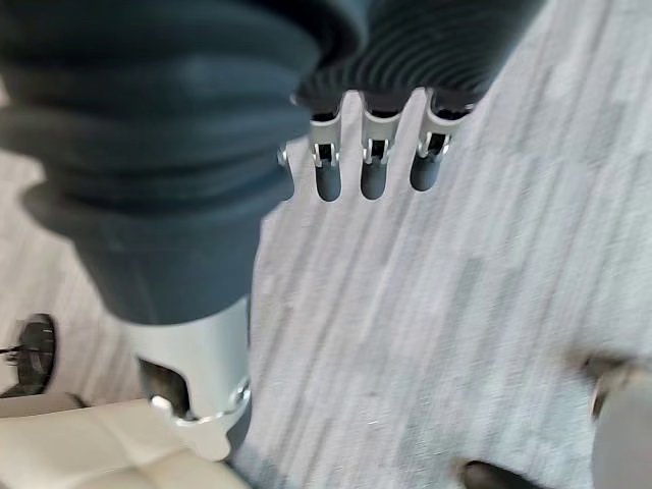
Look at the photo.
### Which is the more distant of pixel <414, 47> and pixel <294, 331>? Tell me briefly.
Pixel <294, 331> is further.

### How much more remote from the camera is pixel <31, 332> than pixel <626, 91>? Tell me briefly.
873 mm, approximately.

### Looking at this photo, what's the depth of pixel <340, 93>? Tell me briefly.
About 70 mm.

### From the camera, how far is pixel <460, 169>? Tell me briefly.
Around 643 mm.

